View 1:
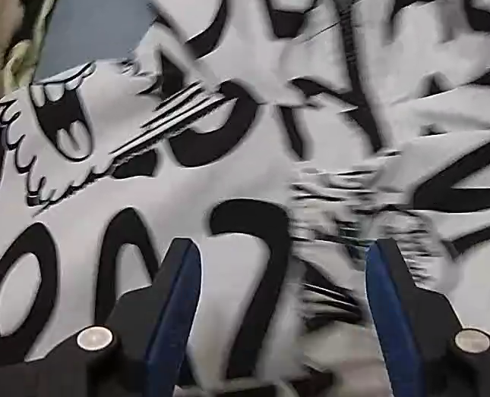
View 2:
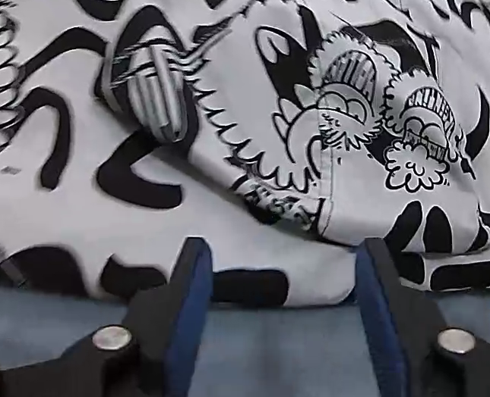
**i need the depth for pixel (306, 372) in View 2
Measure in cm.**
Pixel (306, 372) in View 2 lies at roughly 20.8 centimeters from the camera.

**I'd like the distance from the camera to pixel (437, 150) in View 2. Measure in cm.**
Looking through the camera, pixel (437, 150) in View 2 is about 24.0 centimeters away.

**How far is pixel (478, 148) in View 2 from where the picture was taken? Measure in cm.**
Looking through the camera, pixel (478, 148) in View 2 is about 25.6 centimeters away.

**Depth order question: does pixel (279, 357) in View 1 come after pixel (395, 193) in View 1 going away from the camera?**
No

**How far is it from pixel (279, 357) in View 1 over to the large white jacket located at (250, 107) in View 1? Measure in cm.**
The distance from pixel (279, 357) in View 1 to the large white jacket located at (250, 107) in View 1 is 12.4 centimeters.

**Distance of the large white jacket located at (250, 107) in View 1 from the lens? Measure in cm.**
The distance from the camera to the large white jacket located at (250, 107) in View 1 is 23.6 centimeters.

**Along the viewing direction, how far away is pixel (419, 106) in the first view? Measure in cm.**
In camera coordinates, pixel (419, 106) in the first view has a depth of 23.9 centimeters.

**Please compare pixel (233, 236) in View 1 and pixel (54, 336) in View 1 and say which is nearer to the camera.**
Between pixel (233, 236) in View 1 and pixel (54, 336) in View 1, the one closer to the camera is pixel (54, 336) in View 1.

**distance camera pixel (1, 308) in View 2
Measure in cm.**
The depth at pixel (1, 308) in View 2 is 19.6 centimeters.

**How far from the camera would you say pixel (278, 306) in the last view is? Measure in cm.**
The distance from the camera to pixel (278, 306) in the last view is 21.8 centimeters.

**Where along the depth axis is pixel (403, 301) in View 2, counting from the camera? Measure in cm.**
The z-distance from the camera to pixel (403, 301) in View 2 is 9.3 centimeters.

